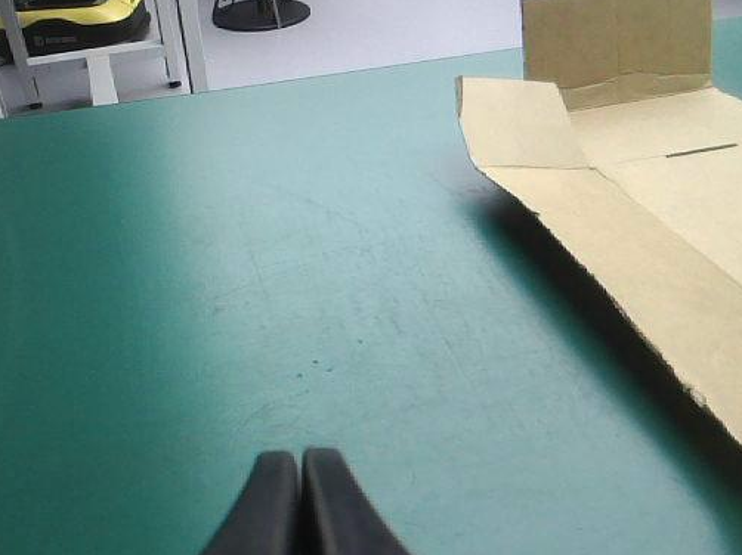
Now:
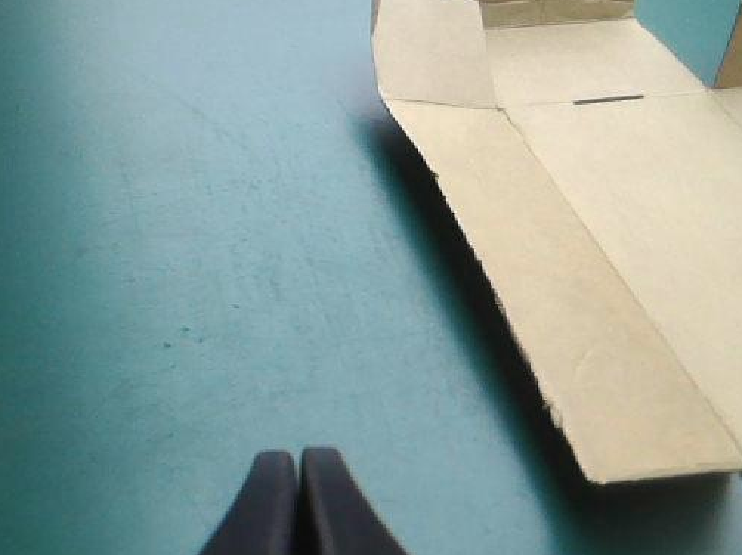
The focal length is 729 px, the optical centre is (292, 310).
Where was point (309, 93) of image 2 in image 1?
[408, 178]
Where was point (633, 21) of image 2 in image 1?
[713, 89]
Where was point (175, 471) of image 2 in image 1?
hidden
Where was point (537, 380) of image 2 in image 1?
[670, 367]
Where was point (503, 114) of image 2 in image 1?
[596, 171]
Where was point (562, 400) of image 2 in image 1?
[701, 383]
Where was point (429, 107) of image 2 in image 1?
[522, 169]
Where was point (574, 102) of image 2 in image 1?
[666, 156]
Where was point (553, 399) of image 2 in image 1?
[692, 382]
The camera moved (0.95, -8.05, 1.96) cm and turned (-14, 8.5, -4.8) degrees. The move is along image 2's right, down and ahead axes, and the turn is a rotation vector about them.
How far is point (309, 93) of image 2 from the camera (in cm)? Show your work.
Match in image 1: (408, 178)
Lens distortion: small
With the camera's turn undone = (408, 178) rotated by (14, -8.5, 4.8) degrees = (322, -9)
Parallax in y = -9 - 93 = -102 px
Pixels from centre = -9 - 310 = -319 px
Depth = (focal length · move down - pixels from centre · move ahead) / parallax = (729 · (-8.05) - (-319) · 1.96) / (-102) = (-5868.45 - (-625.24)) / (-102) = -5243.21 / (-102) = 51.4 cm
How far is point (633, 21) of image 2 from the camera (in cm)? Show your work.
Match in image 1: (713, 89)
Lens distortion: small
With the camera's turn undone = (713, 89) rotated by (14, -8.5, 4.8) degrees = (637, -65)
Parallax in y = -65 - 21 = -86 px
Pixels from centre = -65 - 310 = -375 px
Depth = (focal length · move down - pixels from centre · move ahead) / parallax = (729 · (-8.05) - (-375) · 1.96) / (-86) = (-5868.45 - (-735)) / (-86) = -5133.45 / (-86) = 59.7 cm
